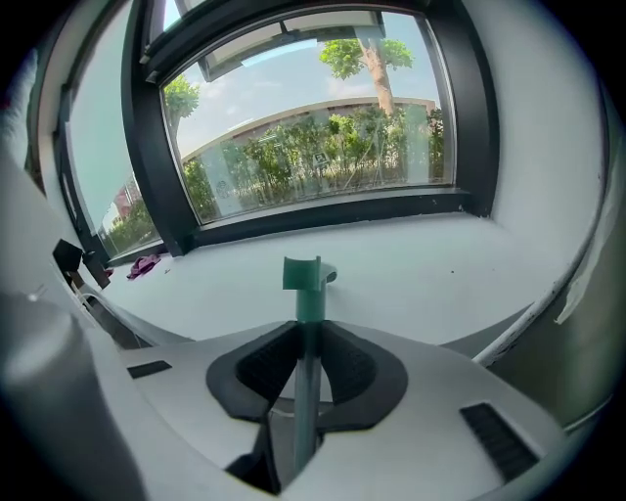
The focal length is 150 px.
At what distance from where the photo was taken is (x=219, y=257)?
334 mm

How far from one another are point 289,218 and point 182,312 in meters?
0.300

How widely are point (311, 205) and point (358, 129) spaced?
0.812 feet

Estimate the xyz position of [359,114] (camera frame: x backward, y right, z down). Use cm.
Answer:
(-29.8, 12.7, -34.4)

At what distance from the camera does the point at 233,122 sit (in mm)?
322

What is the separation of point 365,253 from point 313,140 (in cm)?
32.9

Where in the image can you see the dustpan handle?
[311,293]

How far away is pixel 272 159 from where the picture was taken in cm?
38.0

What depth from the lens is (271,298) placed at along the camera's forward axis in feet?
0.646

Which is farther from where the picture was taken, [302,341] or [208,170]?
[208,170]

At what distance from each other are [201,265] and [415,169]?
650 mm

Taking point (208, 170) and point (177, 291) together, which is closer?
point (177, 291)

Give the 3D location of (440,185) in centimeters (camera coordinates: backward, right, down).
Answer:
(-34.2, 39.4, -18.5)

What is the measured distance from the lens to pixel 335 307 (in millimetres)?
166

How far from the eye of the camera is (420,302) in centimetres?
14.1

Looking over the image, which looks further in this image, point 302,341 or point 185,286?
point 185,286

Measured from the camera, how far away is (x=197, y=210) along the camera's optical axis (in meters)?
0.468

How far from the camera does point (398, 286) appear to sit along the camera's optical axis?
0.555ft
